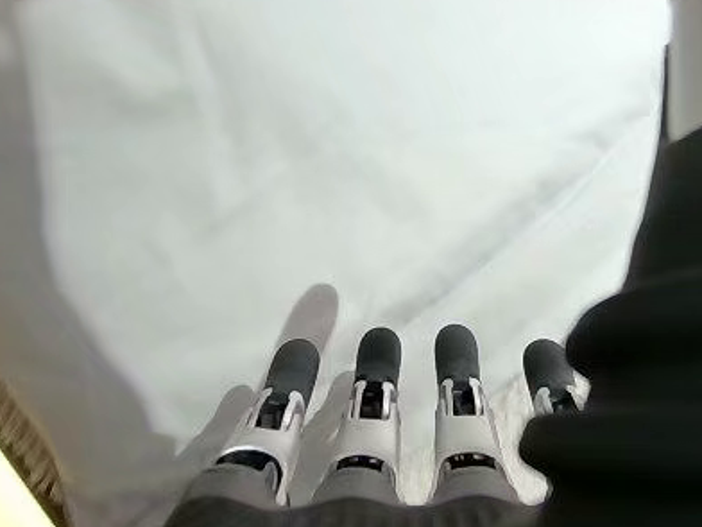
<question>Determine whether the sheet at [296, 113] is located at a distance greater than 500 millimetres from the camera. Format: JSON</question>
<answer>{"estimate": false}</answer>
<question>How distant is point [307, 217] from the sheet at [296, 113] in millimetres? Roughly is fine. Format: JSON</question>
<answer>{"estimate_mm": 42}</answer>
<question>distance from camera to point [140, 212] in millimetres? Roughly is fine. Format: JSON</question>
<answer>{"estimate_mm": 227}</answer>
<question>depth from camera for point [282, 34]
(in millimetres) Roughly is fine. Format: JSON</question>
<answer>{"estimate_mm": 224}</answer>
